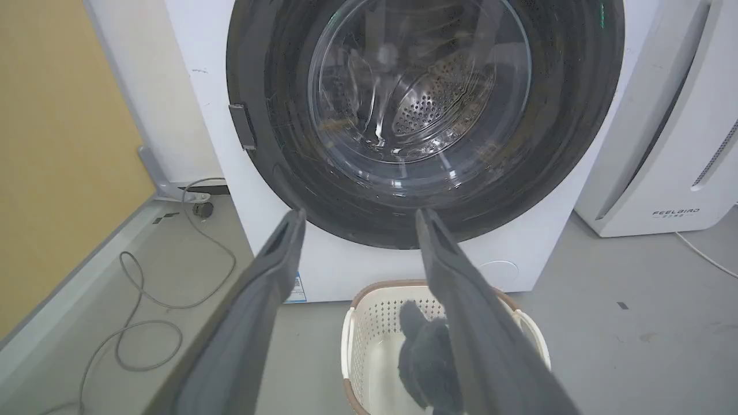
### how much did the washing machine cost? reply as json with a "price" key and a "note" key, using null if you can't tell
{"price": null, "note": "can't tell the price from the photo"}

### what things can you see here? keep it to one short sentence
there's a front-loading washing machine, a basket with something dark in it, a cable on the floor, a white appliance on the right and two gripper fingers.

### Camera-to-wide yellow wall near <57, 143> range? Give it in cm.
Approx. 68.3 cm

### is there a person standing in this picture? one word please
no

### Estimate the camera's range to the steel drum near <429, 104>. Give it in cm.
Approx. 45.2 cm

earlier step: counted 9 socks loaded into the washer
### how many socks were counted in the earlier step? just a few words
9 socks

